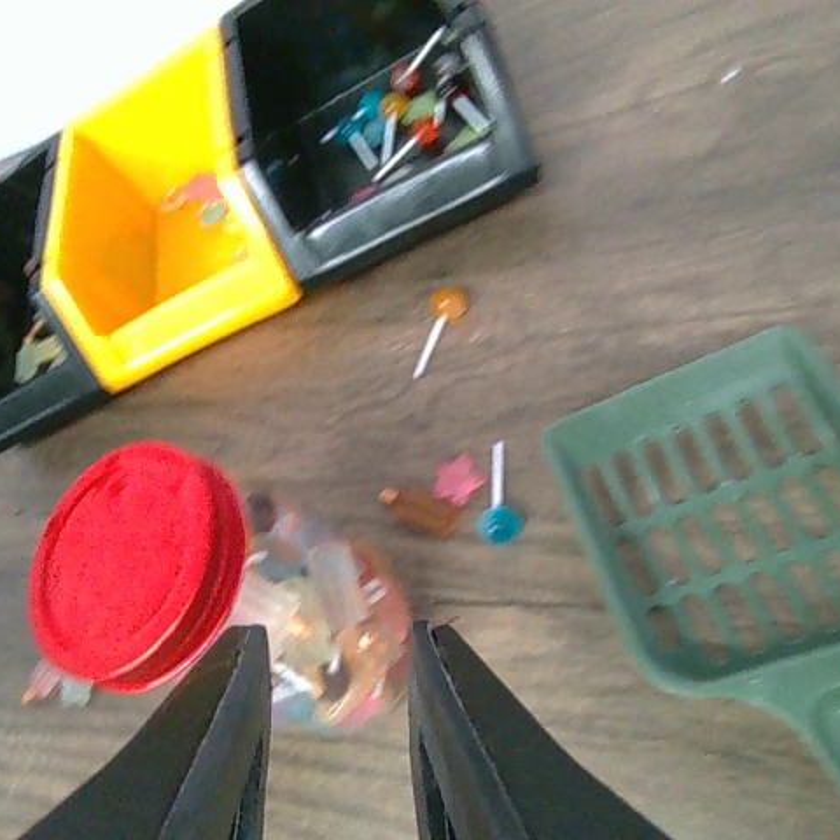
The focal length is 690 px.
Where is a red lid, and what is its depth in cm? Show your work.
Position in the image: (137, 576)
Edge pixels: (86, 677), (191, 458)
Size in pixels = sqrt((191 - 86)^2 + (677 - 458)^2) = 243 px
Real size ≈ 5.8 cm
Distance = focal length * real size / size in pixels = 690 * 5.8 / 243 = 16.5 cm
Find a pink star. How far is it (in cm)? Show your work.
Position in the image: (459, 480)
Edge pixels: (440, 497), (472, 464)
Size in pixels = sqrt((472 - 440)^2 + (497 - 464)^2) = 46 px
Real size ≈ 1.9 cm
Distance = focal length * real size / size in pixels = 690 * 1.9 / 46 = 28.5 cm
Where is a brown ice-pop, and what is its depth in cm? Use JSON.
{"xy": [417, 506], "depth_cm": 28.3}
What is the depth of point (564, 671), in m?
0.230
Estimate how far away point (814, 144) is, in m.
0.266
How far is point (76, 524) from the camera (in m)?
0.187
